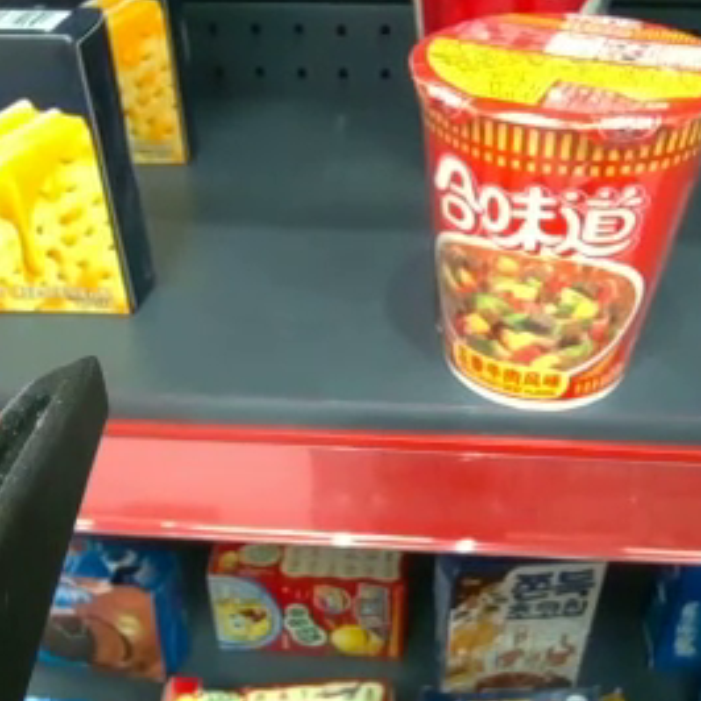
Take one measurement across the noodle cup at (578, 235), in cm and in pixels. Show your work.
Physical size ≈ 12.1 cm
Edge pixels: (578, 17), (578, 399)
Size in pixels = 399 - 17 = 382 px
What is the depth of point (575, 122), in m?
0.218
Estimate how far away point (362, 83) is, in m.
0.494
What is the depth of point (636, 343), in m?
0.316
